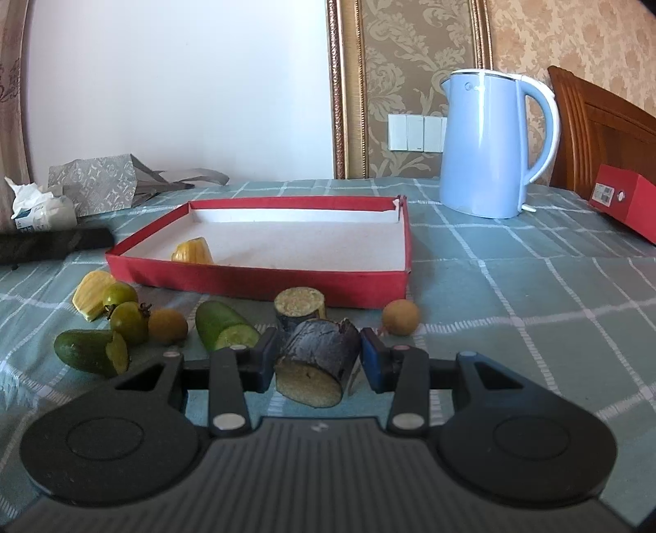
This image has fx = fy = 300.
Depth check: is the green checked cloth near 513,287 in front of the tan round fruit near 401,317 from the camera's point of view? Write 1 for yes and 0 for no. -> 0
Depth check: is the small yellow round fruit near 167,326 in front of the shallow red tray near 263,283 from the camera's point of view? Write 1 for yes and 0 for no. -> 1
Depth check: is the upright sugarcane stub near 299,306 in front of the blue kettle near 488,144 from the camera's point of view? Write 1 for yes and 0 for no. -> 1
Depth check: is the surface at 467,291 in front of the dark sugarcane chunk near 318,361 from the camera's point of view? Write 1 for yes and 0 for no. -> 0
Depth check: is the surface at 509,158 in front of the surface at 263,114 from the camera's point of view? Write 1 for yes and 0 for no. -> 1
